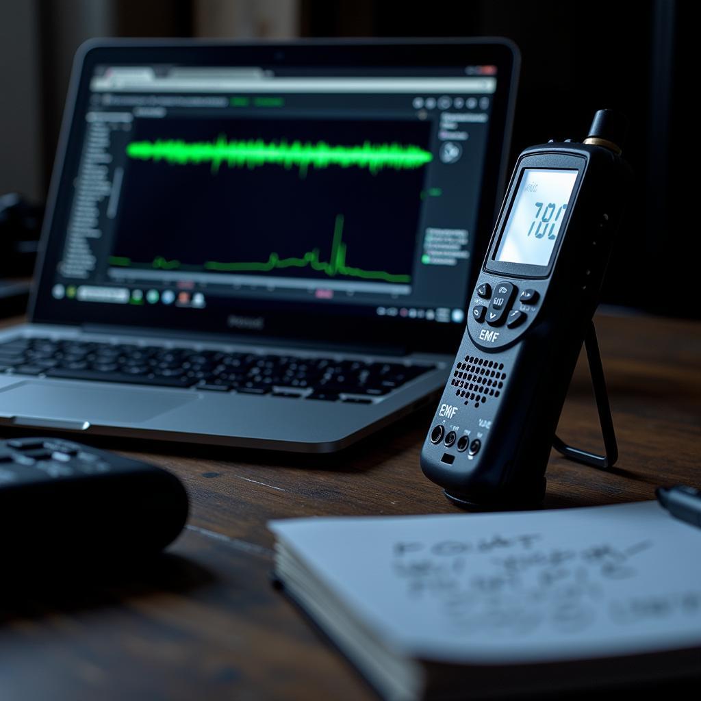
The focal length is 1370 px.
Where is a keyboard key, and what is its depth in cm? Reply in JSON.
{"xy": [118, 377], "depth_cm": 80.7}
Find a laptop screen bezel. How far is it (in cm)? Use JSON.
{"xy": [274, 56], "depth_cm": 94.5}
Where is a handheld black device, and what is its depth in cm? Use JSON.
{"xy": [532, 323], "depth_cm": 64.8}
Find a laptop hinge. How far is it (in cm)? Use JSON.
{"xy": [246, 341], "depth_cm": 91.6}
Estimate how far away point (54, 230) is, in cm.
96.1
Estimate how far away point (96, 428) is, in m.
0.731
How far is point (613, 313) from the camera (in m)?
1.106
